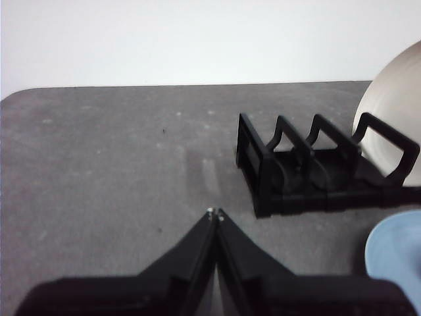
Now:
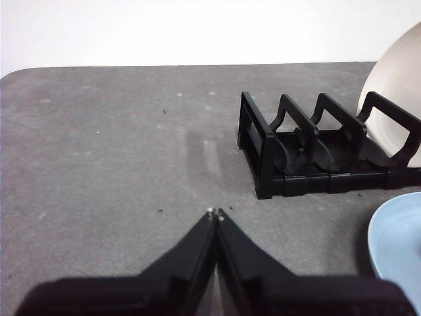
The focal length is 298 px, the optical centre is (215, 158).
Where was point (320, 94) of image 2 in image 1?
[315, 115]
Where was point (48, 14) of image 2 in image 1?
[51, 36]
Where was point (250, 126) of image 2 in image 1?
[247, 145]
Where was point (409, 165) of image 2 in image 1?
[404, 185]
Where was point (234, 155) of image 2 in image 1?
[233, 174]
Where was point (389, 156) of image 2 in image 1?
[385, 175]
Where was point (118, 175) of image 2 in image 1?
[118, 195]
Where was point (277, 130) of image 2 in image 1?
[274, 150]
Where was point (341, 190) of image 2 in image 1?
[338, 209]
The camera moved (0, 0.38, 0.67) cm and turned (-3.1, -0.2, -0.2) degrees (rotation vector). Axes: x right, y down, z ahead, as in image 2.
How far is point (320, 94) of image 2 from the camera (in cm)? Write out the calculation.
Same point in image 1: (315, 115)
Lens distortion: small
With the camera's turn undone = (315, 115) rotated by (3.1, 0.2, 0.2) degrees = (317, 99)
Parallax in y = 99 − 94 = 5 px, too small to triangulate
Estimated depth ≈ 38.7 cm
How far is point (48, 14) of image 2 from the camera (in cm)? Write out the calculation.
Same point in image 1: (51, 36)
Lens distortion: small
With the camera's turn undone = (51, 36) rotated by (3.1, 0.2, 0.2) degrees = (49, 16)
Parallax in y = 16 − 14 = 2 px, too small to triangulate
Estimated depth ≈ 64.4 cm
